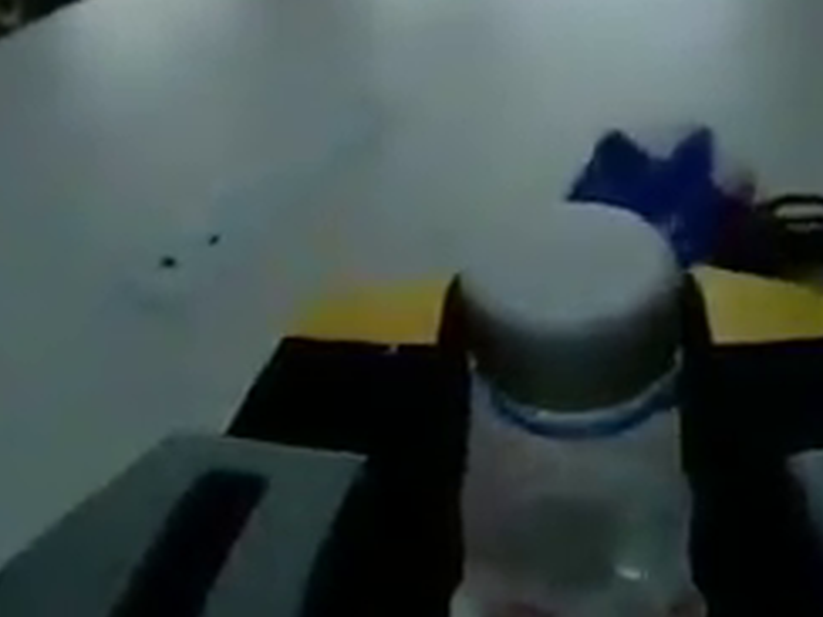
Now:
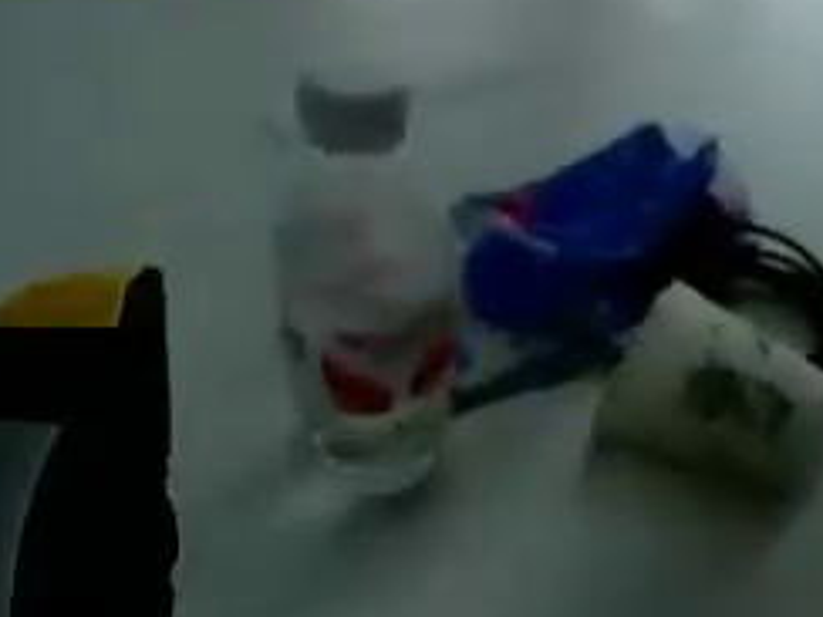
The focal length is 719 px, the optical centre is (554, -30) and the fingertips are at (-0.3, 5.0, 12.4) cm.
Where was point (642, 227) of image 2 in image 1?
[683, 249]
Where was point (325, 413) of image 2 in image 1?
out of view
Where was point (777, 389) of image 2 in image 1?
out of view
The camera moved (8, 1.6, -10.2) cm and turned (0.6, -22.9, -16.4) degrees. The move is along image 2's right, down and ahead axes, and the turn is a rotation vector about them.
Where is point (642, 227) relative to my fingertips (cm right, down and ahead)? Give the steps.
In image 1: (683, 249)
Lens distortion: large, but it has little effect on this depth
Corrected for the turn = (683, 249) rotated by (-0.6, 22.9, 16.4) degrees = (912, 373)
Shift in x = 912 − 642 = 270 px
Pixels from centre = 912 − 554 = 358 px
Depth = (focal length × move right − pixels from centre × move ahead) ÷ shift = (719 × 8 − 358 × (-10.2)) ÷ 270 = (5752 − (-3651.6)) ÷ 270 = 9403.6 ÷ 270 = 34.8 cm
Right of the camera ≈ 4.5 cm
Down from the camera ≈ 13.1 cm
Offset = (right, down, depth) − fingertips = (4.5, 13.1, 34.8) − (-0.3, 5.0, 12.4) = (4.8, 8.1, 22.4) cm
Between the fingers? no
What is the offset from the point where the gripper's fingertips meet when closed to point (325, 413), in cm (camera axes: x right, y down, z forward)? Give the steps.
In image 1: out of view, so can't triangulate
Depth by eye ≈ 19.6 cm
Right of the camera ≈ -7.6 cm
Down from the camera ≈ 14.6 cm
Offset = (right, down, depth) − fingertips = (-7.6, 14.6, 19.6) − (-0.3, 5.0, 12.4) = (-7.3, 9.6, 7.2) cm
Between the fingers? no
